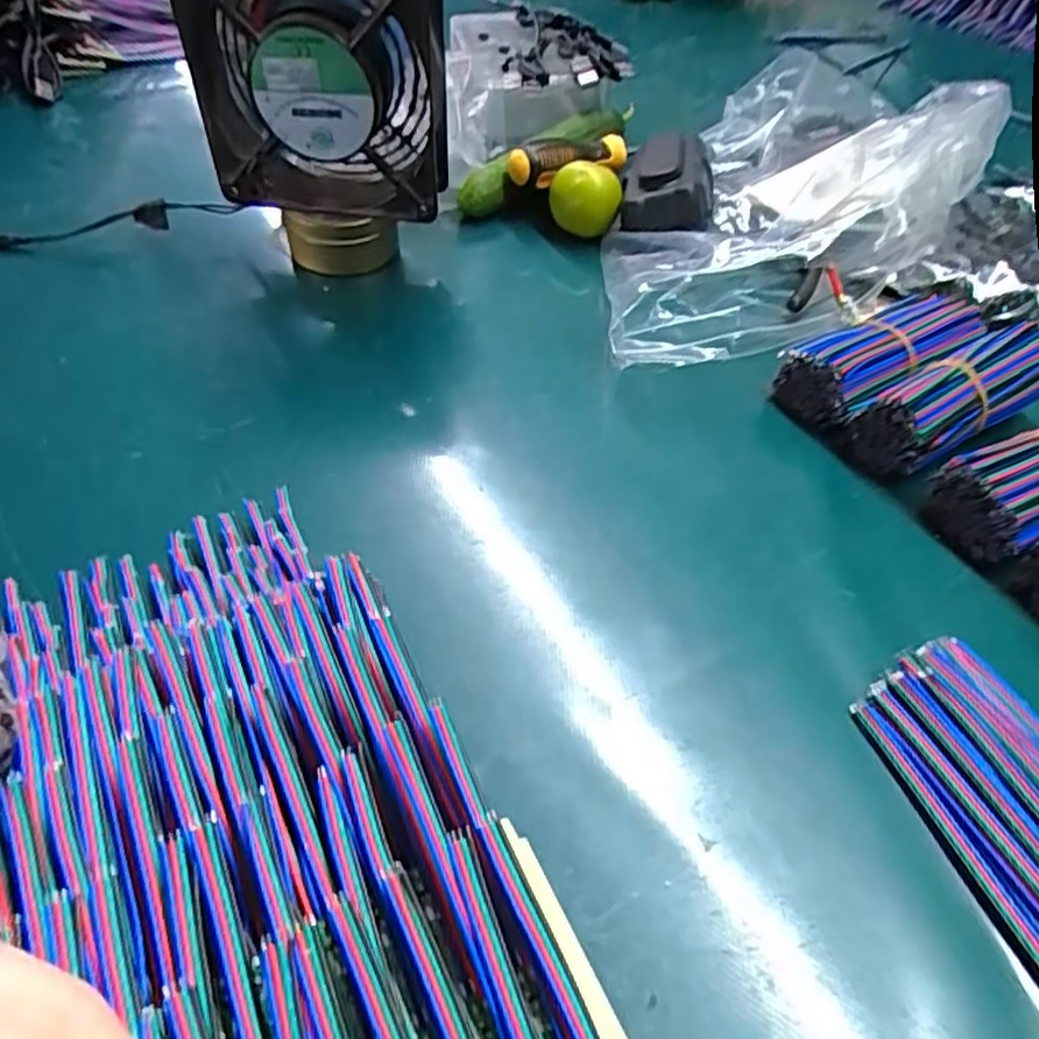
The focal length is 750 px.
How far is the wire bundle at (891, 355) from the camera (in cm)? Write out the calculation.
Edge pixels: (783, 413), (963, 297)
Actual size ≈ 10.5 cm
Size in the image = √((963 - 783)² + (413 - 297)²) = 214 px
Distance = focal length × actual size / size in the image = 750 × 10.5 / 214 = 36.8 cm
